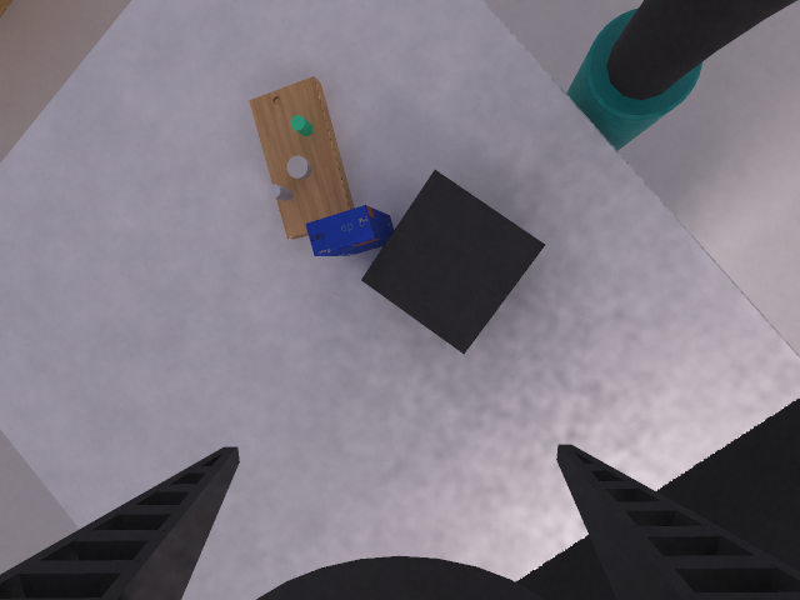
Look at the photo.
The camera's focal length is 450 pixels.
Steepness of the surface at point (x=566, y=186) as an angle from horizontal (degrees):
0 degrees
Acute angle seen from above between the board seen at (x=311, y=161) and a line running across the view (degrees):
75 degrees
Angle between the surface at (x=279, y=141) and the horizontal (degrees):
0 degrees
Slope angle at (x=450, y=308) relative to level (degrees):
0 degrees
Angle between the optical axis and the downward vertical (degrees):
12 degrees
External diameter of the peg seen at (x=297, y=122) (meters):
0.014 m
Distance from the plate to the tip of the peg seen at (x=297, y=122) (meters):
0.021 m
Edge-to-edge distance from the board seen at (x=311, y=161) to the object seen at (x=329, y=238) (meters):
0.004 m
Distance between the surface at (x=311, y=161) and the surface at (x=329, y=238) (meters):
0.117 m
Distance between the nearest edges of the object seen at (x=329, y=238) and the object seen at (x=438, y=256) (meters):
0.004 m
